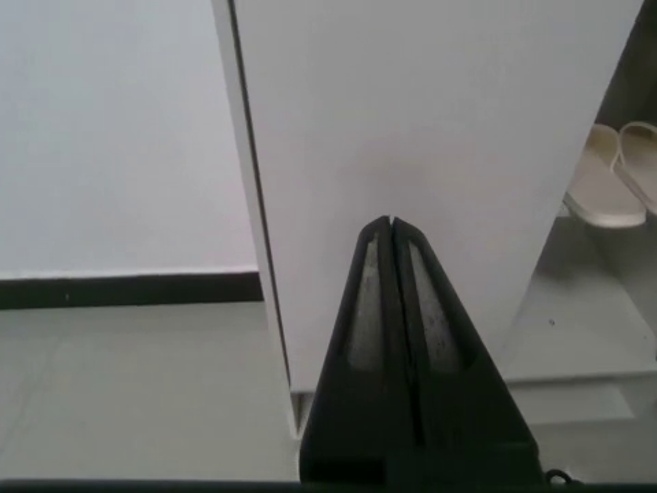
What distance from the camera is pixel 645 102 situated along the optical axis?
24.37 inches

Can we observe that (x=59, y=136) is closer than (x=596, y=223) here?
No

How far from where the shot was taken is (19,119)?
635 mm

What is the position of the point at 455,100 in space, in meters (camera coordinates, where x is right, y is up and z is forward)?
(0.088, 0.101, 0.309)

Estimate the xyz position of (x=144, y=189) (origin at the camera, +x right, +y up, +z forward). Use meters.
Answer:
(-0.283, 0.088, 0.710)

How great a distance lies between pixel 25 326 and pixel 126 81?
52.5 cm

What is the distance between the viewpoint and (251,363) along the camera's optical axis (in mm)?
776

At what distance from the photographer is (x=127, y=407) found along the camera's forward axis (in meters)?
0.728

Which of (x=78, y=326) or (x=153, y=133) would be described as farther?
(x=78, y=326)

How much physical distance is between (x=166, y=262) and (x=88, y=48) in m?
0.359

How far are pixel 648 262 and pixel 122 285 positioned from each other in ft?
2.813

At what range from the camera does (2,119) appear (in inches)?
24.99

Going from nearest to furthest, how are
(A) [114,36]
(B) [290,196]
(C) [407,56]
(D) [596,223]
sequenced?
(C) [407,56]
(B) [290,196]
(D) [596,223]
(A) [114,36]

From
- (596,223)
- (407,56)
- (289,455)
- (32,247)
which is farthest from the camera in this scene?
(32,247)

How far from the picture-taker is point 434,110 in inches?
12.33

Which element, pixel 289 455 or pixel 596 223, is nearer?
pixel 596 223

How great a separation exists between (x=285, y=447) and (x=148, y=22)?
0.600m

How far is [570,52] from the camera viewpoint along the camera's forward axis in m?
0.289

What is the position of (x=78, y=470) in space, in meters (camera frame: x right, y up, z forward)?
(-0.349, -0.314, 0.642)

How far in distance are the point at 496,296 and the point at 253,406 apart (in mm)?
445

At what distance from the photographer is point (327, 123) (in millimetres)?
316

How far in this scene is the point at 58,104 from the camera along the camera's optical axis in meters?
0.620

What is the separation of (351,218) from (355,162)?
53 mm
